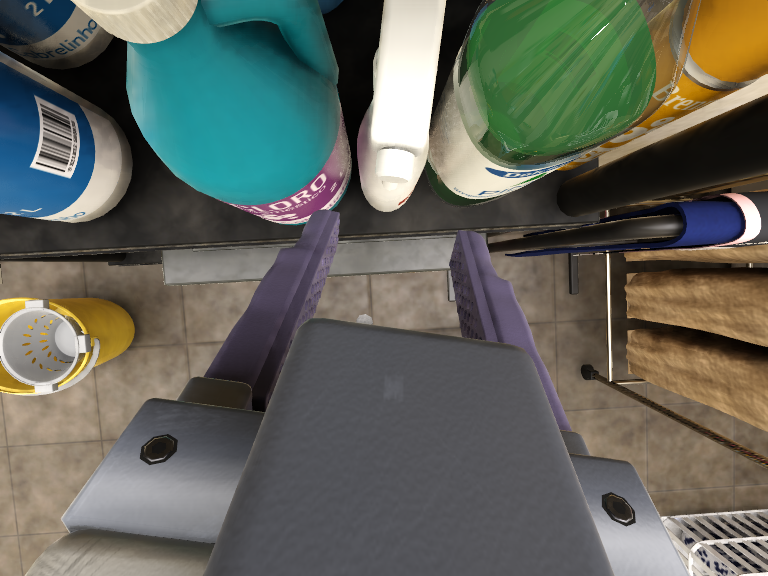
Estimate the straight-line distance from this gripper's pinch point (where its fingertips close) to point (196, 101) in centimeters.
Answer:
11.3

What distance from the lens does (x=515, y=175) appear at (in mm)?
265

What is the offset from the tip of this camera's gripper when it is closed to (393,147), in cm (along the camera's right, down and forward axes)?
(-0.1, -3.6, -0.8)

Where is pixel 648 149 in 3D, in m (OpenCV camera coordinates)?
(0.195, -0.102, 0.288)

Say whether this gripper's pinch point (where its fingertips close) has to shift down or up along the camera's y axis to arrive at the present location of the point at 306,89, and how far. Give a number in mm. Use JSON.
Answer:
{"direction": "up", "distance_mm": 87}

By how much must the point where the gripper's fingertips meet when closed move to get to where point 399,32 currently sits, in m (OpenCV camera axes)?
(0.001, -0.077, -0.017)

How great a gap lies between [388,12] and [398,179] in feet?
0.203

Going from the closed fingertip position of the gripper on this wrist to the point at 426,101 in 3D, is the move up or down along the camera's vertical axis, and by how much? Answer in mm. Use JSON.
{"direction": "up", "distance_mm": 53}

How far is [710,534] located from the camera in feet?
4.528

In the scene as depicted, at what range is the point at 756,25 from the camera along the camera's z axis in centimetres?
18.3

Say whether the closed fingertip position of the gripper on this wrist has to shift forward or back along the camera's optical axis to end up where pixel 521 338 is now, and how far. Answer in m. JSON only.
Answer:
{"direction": "back", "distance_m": 0.062}

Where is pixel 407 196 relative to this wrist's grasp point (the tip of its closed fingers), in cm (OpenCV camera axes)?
(1.7, -6.5, 20.2)

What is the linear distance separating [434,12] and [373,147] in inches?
2.13

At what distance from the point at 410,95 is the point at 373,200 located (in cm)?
22.0

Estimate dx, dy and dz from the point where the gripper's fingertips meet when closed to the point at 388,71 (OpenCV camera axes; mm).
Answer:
(-3, -63, -15)

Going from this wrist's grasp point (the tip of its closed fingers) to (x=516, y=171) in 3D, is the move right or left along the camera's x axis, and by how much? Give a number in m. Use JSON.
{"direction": "right", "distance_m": 0.081}

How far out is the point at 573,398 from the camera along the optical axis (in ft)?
4.696

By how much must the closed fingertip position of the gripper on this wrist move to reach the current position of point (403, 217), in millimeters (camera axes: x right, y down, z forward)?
(16, -55, 255)

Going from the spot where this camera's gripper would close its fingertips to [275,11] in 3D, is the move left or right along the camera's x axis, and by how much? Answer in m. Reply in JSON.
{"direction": "left", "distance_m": 0.051}

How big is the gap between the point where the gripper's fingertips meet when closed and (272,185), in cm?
11.1
